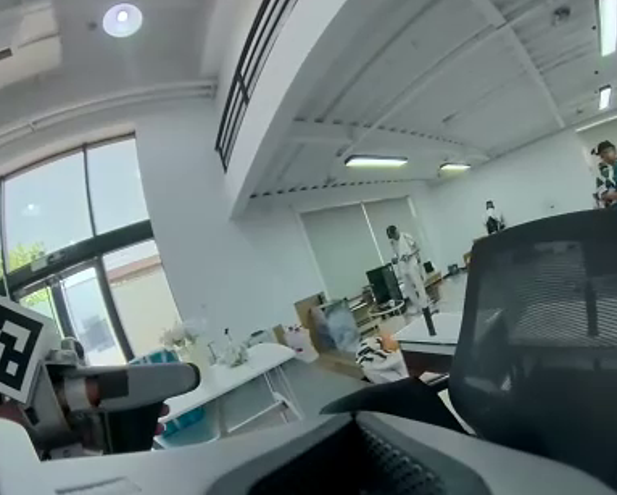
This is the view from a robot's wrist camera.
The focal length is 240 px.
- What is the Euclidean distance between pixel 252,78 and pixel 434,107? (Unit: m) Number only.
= 2.23
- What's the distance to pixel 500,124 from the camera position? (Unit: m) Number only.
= 3.43
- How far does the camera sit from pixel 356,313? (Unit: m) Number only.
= 4.36
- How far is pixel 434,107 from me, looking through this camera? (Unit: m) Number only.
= 2.80
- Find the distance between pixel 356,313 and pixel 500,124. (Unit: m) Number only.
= 4.40
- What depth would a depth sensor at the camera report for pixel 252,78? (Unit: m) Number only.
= 2.60
